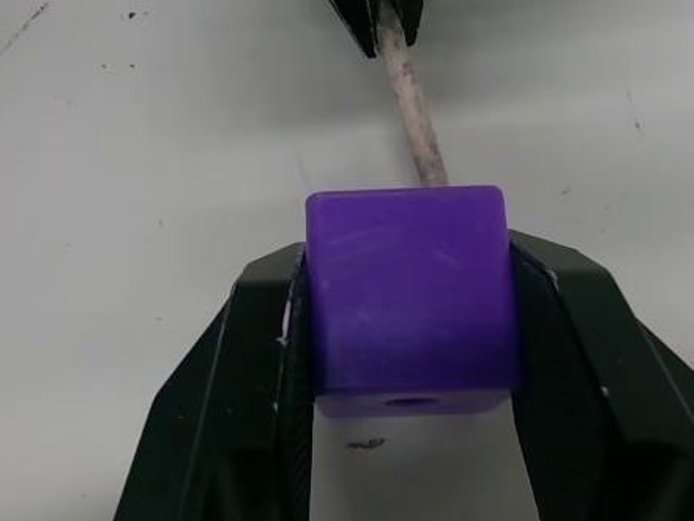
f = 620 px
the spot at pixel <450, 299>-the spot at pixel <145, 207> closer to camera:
The spot at pixel <450, 299>
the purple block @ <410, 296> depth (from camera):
8.1 centimetres
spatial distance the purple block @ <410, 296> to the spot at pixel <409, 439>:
2.9 centimetres
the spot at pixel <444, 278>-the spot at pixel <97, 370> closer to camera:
The spot at pixel <444, 278>
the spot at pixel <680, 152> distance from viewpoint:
11.5 centimetres
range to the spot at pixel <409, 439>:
9.8 centimetres
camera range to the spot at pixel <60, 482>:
9.8 centimetres
